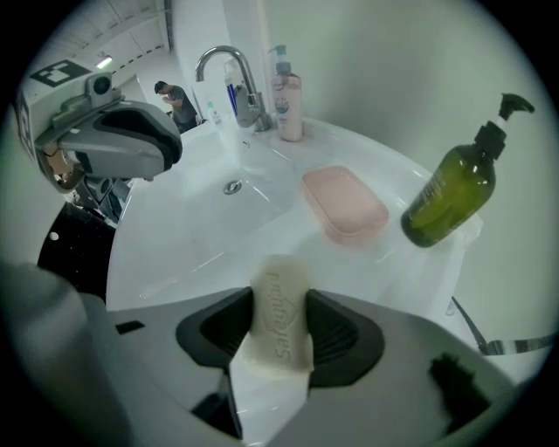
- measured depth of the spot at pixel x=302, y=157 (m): 0.230
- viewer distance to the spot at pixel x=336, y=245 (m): 0.135
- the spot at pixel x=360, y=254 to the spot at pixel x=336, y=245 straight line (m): 0.027
